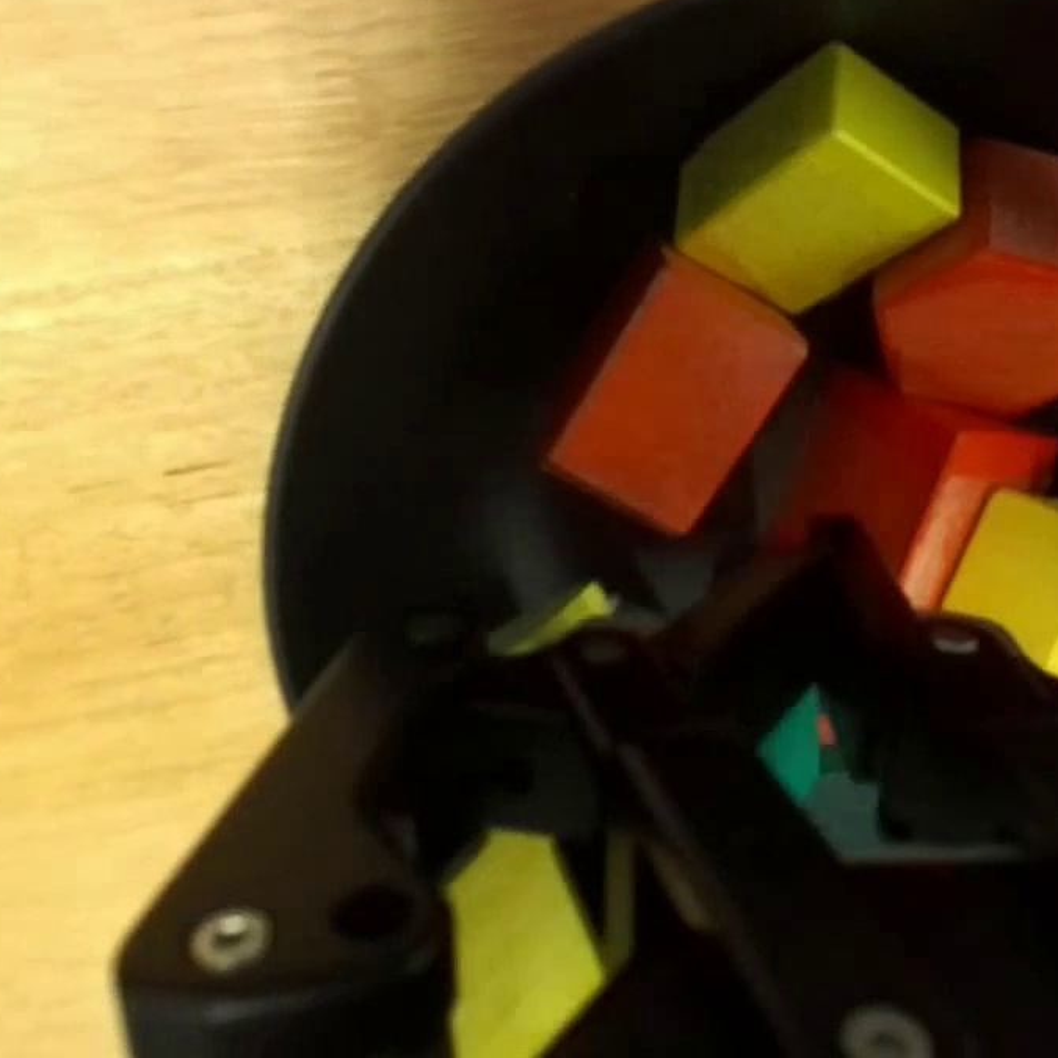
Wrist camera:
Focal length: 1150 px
- the red block located at [698, 355] real width: 3.0 cm.
- estimated depth of the yellow block located at [823, 177]: 16.8 cm.
- camera-to-red block located at [698, 355] distance: 18.7 cm.
